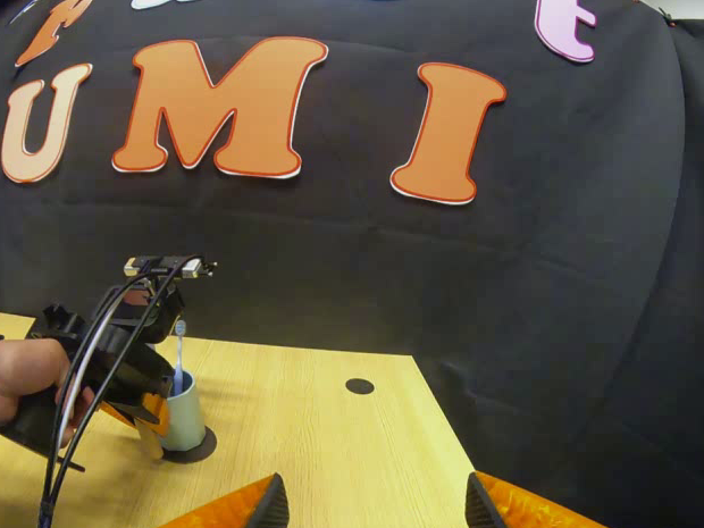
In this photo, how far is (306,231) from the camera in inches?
25.51

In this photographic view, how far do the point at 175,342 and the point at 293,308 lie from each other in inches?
10.96

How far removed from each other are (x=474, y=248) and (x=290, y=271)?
1.151 feet

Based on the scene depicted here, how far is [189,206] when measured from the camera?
0.619 metres

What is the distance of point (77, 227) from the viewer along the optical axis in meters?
0.608

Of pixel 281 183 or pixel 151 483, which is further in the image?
pixel 281 183

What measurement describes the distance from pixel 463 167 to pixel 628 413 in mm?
668

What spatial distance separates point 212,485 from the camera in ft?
1.092

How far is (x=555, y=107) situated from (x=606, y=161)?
163mm

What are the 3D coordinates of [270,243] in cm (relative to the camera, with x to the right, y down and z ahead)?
(-14.7, -4.5, 65.2)

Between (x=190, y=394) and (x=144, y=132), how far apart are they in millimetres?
532

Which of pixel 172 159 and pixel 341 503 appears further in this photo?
pixel 172 159

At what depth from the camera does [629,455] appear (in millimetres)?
519

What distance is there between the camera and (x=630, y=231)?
550mm

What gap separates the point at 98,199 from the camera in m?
0.591

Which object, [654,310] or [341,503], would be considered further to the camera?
[654,310]

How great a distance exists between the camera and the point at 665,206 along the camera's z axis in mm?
493

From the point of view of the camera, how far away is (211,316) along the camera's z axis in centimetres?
69.3

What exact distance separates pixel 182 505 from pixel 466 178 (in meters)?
0.705

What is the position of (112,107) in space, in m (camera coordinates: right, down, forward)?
(-0.461, -0.374, 0.530)

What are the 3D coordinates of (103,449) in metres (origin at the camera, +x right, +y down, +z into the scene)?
(-0.344, 0.258, 0.342)
